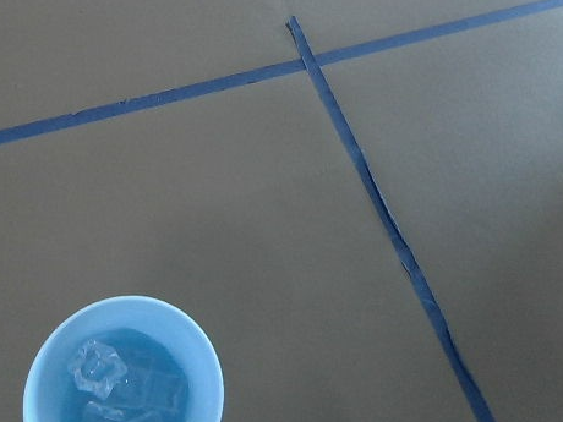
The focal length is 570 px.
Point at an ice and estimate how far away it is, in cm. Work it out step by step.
Location: (98, 367)
Opposite edges: (79, 389), (113, 348)
Apparent span = sqrt((113 - 79)^2 + (389 - 348)^2) = 53 px
Actual span ≈ 2.3 cm
Distance from the camera = focal length * actual span / apparent span = 570 * 2.3 / 53 = 24.7 cm
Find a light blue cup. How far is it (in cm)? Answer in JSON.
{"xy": [149, 317], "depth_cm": 24.8}
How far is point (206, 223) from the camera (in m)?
0.344
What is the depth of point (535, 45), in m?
0.447
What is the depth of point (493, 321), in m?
0.346
